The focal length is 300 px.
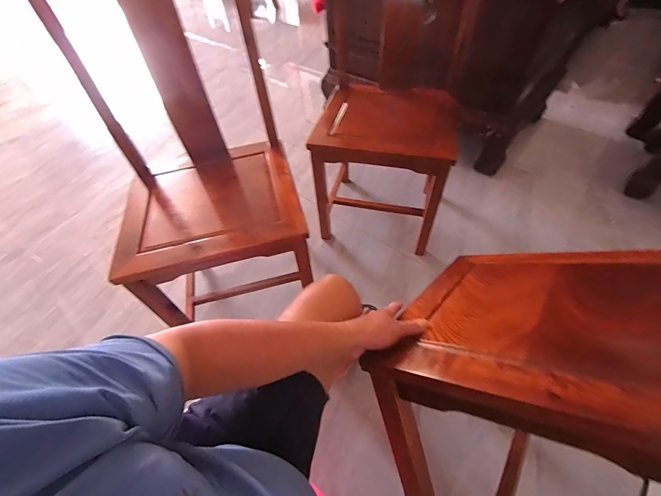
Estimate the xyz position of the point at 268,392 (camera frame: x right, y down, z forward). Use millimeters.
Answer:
(-105, 244, 512)

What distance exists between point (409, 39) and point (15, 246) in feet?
6.873

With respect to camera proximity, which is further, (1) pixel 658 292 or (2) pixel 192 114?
(2) pixel 192 114

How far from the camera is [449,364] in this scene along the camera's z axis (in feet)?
1.336

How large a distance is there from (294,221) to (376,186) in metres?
0.891

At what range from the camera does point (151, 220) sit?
78.0 centimetres

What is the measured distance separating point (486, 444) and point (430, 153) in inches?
31.38

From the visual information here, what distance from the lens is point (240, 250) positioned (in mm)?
695

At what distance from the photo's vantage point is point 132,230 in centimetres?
74.8

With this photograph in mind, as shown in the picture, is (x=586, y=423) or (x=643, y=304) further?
(x=643, y=304)

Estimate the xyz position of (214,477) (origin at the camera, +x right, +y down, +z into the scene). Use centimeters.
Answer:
(-10.8, 21.2, 28.1)

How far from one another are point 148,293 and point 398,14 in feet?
3.695

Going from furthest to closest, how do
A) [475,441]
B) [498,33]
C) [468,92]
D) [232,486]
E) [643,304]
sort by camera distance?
[468,92], [498,33], [475,441], [643,304], [232,486]

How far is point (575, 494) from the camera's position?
758mm

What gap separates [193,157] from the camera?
87.4cm

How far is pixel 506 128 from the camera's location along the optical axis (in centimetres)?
135.6

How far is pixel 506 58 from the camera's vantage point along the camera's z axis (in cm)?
125.4

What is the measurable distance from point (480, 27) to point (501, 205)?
28.98 inches

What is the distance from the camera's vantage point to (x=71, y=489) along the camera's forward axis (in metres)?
0.148

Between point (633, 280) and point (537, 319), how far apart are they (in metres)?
0.180

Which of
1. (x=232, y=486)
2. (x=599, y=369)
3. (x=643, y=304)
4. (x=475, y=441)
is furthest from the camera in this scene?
(x=475, y=441)

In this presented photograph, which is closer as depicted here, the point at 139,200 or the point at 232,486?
the point at 232,486

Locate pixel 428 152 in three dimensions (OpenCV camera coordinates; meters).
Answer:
(0.291, -0.283, 0.903)
